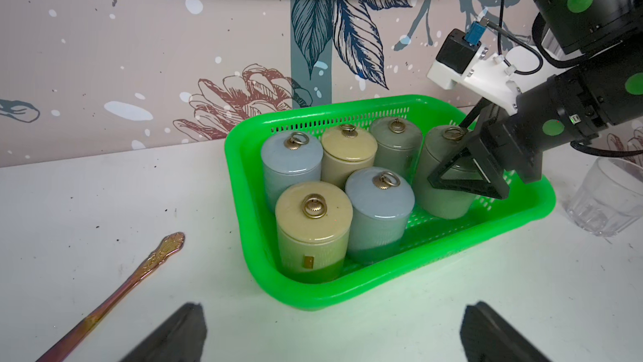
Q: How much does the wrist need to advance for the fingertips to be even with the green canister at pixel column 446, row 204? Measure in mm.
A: About 229 mm
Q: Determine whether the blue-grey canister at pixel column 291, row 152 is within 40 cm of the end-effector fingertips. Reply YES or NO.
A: YES
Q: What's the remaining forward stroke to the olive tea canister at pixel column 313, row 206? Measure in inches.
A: About 6.5 in
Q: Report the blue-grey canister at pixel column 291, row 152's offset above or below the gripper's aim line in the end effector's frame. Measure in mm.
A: 65 mm down
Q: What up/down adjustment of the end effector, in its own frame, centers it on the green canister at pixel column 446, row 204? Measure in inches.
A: 4.9 in down
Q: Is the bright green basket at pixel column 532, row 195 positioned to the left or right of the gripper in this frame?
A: Right
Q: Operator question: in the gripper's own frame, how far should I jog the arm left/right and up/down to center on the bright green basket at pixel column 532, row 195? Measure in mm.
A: 247 mm right; 112 mm down
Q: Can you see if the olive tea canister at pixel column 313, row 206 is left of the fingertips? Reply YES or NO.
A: YES
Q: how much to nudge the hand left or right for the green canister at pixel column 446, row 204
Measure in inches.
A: 5.6 in right
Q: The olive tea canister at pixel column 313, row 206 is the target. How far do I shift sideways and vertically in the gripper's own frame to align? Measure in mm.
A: 21 mm left; 80 mm down
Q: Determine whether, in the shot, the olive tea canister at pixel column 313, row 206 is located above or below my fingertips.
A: Above
